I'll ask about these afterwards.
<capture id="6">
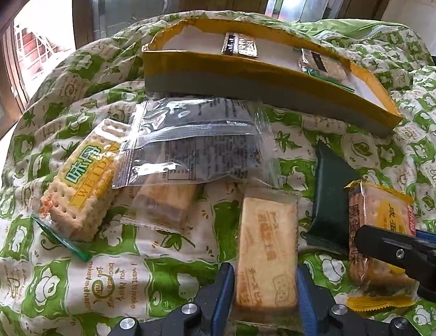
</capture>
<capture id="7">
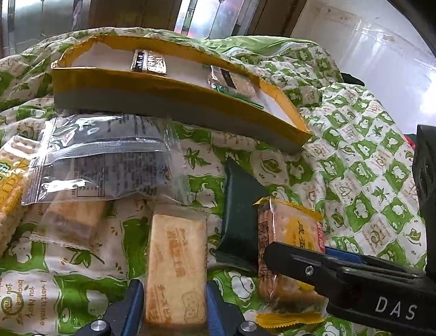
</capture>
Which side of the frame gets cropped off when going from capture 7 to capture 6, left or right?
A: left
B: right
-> B
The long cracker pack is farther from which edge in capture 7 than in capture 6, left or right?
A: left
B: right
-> B
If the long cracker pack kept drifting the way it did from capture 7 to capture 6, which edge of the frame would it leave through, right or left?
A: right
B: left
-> A
